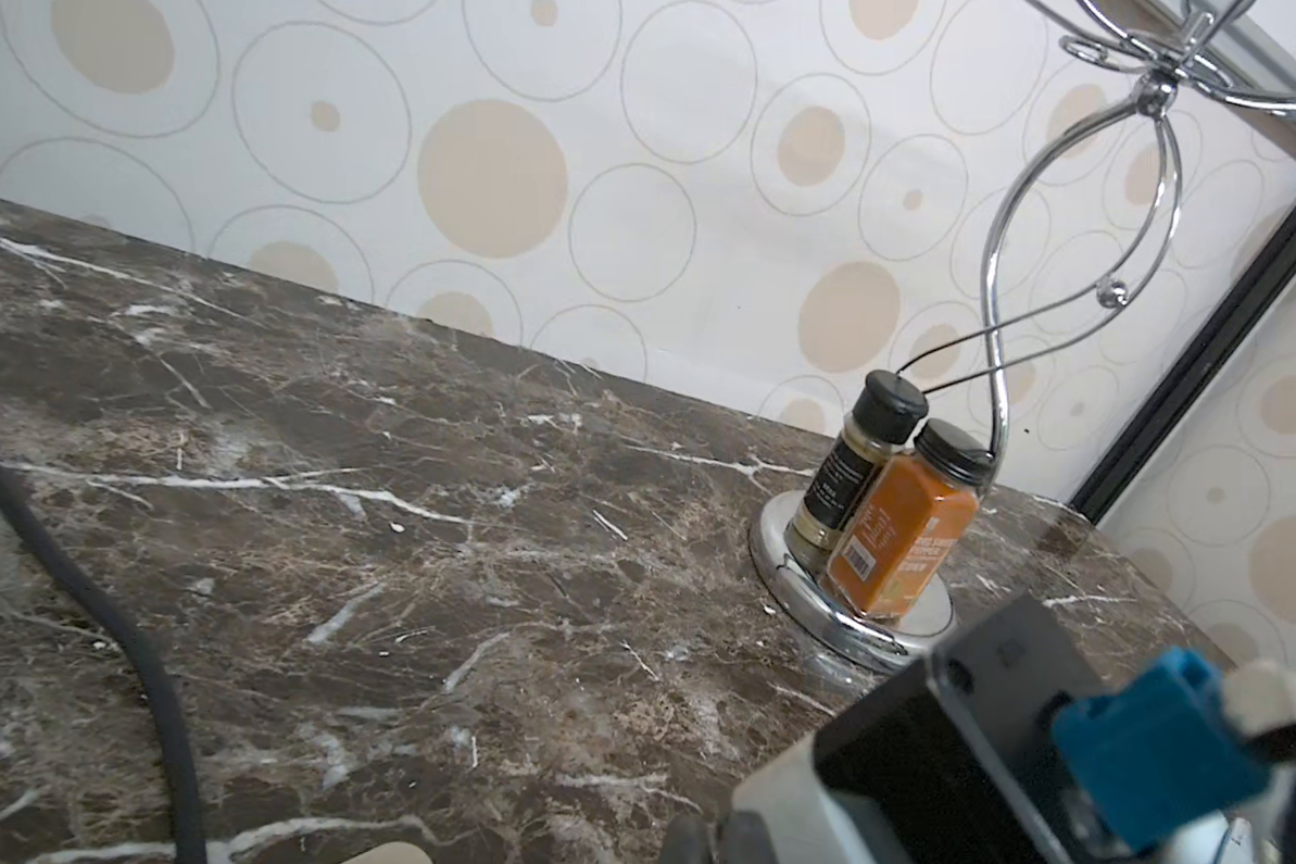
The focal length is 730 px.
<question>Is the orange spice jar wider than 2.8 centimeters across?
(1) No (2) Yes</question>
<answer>2</answer>
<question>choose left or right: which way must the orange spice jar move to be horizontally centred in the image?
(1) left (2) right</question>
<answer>1</answer>
